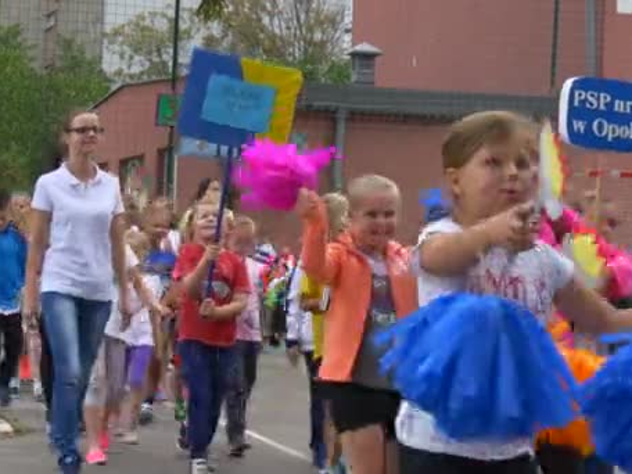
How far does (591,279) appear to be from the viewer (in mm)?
5064

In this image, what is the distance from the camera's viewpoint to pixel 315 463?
9953 millimetres

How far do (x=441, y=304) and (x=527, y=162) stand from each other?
0.43m

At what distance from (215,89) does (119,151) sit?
77.1 ft

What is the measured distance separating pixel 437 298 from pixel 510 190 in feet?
1.08

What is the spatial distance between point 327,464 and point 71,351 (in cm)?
233

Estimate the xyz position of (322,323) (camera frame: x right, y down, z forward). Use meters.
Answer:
(0.03, 0.48, 8.52)

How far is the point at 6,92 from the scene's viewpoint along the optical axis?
143 ft

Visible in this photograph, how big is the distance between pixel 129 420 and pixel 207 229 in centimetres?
261

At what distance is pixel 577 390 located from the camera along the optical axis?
4004mm

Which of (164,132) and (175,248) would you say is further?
(164,132)

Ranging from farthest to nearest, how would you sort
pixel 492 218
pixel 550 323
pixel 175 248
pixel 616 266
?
pixel 175 248 → pixel 616 266 → pixel 550 323 → pixel 492 218

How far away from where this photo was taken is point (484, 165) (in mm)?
3926

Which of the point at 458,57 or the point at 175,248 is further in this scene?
the point at 458,57

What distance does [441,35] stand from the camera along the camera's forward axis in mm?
33109

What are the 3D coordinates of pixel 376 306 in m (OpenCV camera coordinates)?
(0.25, 0.29, 6.47)

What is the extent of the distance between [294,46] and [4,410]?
117 ft

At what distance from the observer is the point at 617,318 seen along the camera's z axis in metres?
4.28

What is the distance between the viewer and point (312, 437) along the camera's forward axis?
33.0 feet

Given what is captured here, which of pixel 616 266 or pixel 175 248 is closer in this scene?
pixel 616 266

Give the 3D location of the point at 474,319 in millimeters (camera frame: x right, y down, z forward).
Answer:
(384, 199, 3713)

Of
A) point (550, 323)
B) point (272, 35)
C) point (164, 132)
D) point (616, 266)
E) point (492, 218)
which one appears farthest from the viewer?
point (272, 35)

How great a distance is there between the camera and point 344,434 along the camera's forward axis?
248 inches
